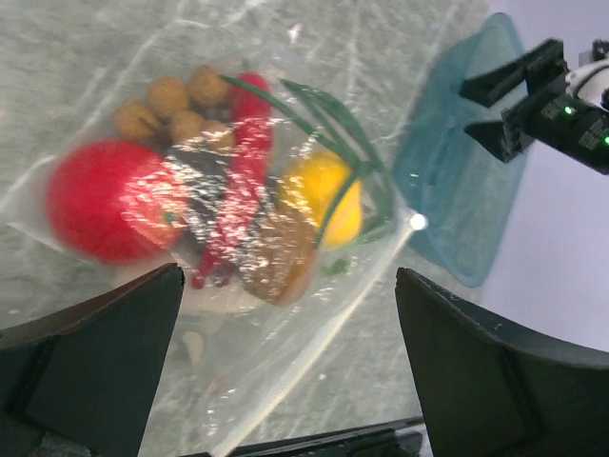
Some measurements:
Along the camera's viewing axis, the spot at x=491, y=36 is 65 centimetres out.
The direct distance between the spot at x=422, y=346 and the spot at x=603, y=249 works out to 75 centimetres.
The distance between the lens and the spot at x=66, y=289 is 26 centimetres.
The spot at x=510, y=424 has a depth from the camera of 7 centimetres.
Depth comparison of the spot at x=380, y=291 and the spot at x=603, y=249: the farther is the spot at x=603, y=249.
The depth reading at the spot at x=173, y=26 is 29 centimetres.
